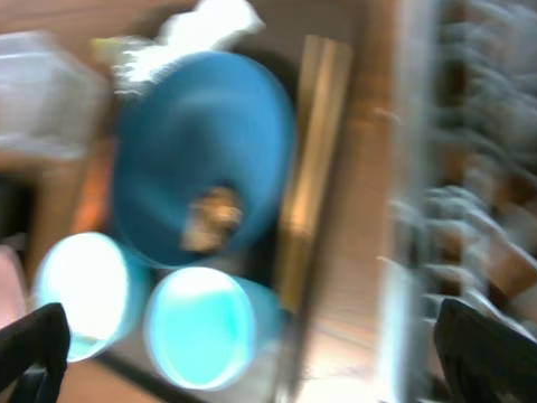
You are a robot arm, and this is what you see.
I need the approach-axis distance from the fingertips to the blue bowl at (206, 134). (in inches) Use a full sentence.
The forward distance from the fingertips along the gripper's pointing direction to the blue bowl at (206, 134) is 11.9 in.
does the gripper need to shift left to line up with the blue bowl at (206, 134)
yes
